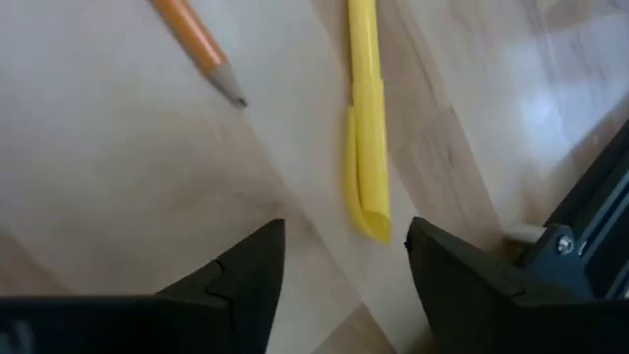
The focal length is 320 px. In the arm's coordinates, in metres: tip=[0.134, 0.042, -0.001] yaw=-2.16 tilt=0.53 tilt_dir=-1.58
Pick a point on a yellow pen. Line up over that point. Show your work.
Yellow pen: pixel (365, 128)
Going straight down, the gripper lands at: (327, 224)
Gap right in the image ~ 0.013 m
Gap up in the image ~ 0.036 m
Image right, in the arm's axes = (cos(yaw), sin(yaw)) = (cos(-2.16), sin(-2.16)) = (-0.556, -0.831)
Image up, in the arm's axes = (-sin(yaw), cos(yaw)) = (0.831, -0.556)
Move = gap right * image right + gap up * image up = 0.013 * (-0.556, -0.831) + 0.036 * (0.831, -0.556) = (0.023, -0.031) m
Goal = tip + move = (0.134, 0.042) + (0.023, -0.031) = (0.157, 0.011) m
Distance to move = sqrt(0.023**2 + (-0.031)**2) = 0.039 m
Lined up to begin with (within 0.02 m)? 0.039 >= 0.02, so no
